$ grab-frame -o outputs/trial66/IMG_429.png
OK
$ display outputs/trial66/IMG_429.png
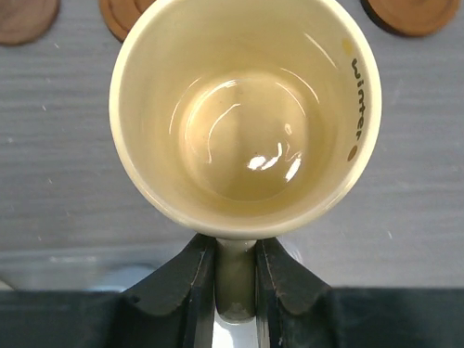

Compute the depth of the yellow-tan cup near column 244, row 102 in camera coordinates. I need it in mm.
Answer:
141
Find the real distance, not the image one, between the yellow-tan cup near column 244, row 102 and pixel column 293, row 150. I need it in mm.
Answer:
26
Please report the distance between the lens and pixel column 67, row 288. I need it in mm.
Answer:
326
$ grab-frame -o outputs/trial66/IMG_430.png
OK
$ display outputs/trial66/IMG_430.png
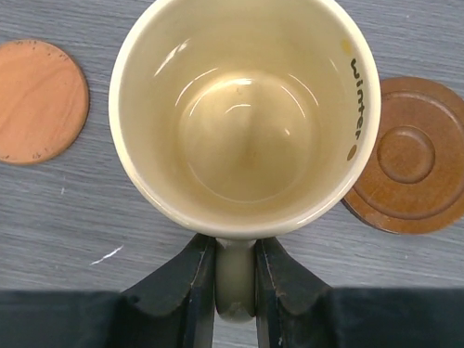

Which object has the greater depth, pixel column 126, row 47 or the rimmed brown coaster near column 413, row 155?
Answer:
rimmed brown coaster near column 413, row 155
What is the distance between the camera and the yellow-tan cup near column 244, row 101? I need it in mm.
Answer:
140
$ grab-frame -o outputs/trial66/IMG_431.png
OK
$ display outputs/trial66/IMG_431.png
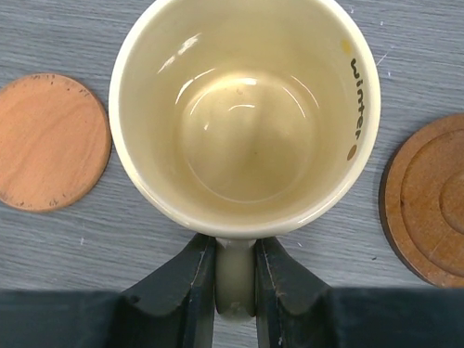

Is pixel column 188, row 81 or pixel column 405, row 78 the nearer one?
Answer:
pixel column 188, row 81
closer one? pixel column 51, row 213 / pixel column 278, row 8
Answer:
pixel column 278, row 8
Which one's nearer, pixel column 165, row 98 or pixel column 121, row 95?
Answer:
pixel column 121, row 95
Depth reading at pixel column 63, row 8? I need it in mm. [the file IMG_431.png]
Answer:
255
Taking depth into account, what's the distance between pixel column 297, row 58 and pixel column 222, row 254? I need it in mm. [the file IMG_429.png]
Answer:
72
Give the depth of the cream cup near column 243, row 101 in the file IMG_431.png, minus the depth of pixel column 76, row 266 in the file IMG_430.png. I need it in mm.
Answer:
-111
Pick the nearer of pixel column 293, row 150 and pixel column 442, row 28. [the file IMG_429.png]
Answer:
pixel column 293, row 150
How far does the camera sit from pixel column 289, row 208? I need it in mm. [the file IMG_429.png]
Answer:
113
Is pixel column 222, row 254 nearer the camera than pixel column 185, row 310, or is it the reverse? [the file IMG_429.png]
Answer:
pixel column 185, row 310
